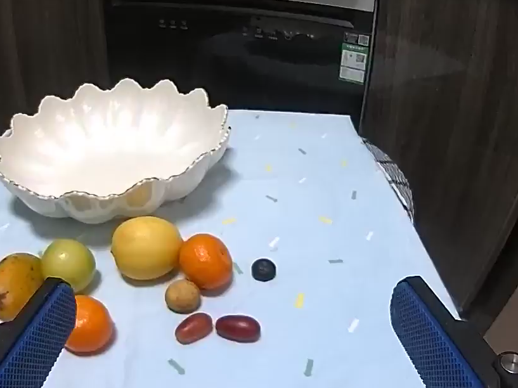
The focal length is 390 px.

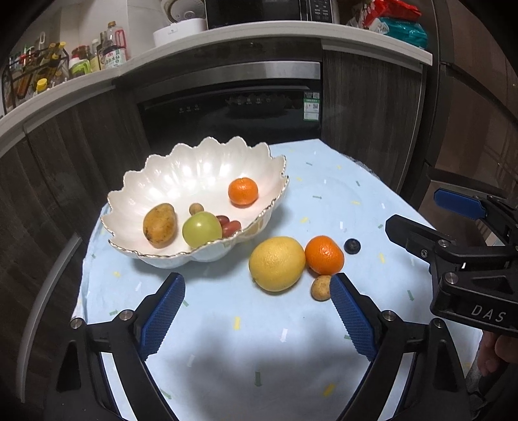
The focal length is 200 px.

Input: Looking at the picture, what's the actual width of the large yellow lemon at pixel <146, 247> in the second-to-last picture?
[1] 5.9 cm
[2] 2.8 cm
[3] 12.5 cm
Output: 1
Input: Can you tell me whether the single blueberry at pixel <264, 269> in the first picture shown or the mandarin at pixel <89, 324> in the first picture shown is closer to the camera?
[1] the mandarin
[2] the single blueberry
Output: 1
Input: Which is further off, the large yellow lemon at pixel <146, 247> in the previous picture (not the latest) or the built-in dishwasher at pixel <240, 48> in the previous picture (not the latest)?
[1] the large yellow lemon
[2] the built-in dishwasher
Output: 2
